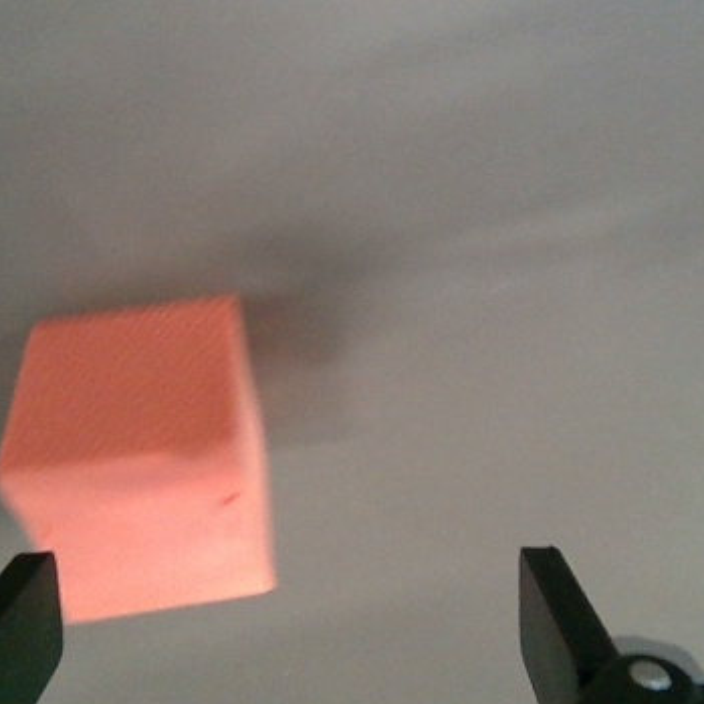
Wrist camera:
- what's the side-to-side gap from the fingers to the orange block
No need to be exact.
- left 0.04 m
- To center the gripper's aim on the orange block, which vertical direction in the camera picture?
- up
- In the direction the fingers point, how far is the orange block ahead of the jaws? No need to be exact.
- ~0.02 m
